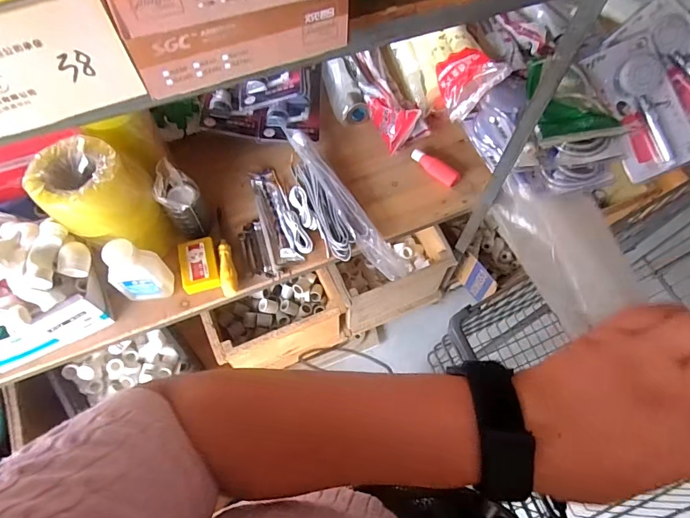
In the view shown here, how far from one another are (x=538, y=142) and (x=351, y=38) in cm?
53.7

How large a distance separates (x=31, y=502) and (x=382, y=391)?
0.146 metres

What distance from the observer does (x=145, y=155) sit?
73.8 cm

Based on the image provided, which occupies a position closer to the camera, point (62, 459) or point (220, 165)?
point (62, 459)

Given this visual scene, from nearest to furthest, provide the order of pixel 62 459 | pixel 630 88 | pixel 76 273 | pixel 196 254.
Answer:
1. pixel 62 459
2. pixel 76 273
3. pixel 196 254
4. pixel 630 88

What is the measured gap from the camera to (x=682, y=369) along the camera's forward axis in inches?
7.45

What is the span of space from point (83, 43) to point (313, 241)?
1.812 feet

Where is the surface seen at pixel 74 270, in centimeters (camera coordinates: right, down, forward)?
(-43.4, 1.9, 70.2)

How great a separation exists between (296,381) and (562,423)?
0.432ft

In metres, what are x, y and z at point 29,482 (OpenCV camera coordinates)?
(-0.117, 0.083, 0.160)

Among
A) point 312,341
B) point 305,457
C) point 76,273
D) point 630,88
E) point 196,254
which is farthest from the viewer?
point 312,341

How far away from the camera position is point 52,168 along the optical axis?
664 millimetres

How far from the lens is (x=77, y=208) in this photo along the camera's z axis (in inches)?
25.46

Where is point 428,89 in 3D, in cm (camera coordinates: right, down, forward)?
(19.9, -40.1, 102.4)

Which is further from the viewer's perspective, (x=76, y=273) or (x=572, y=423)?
(x=76, y=273)

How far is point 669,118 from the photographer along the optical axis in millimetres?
922

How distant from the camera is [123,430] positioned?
7.68 inches

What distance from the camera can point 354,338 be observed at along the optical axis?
128.6cm

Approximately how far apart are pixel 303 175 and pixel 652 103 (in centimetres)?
77.1

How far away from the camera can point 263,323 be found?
1.085 metres

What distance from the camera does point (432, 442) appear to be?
200mm

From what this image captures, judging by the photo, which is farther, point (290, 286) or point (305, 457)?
point (290, 286)

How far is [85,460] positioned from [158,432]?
0.031m
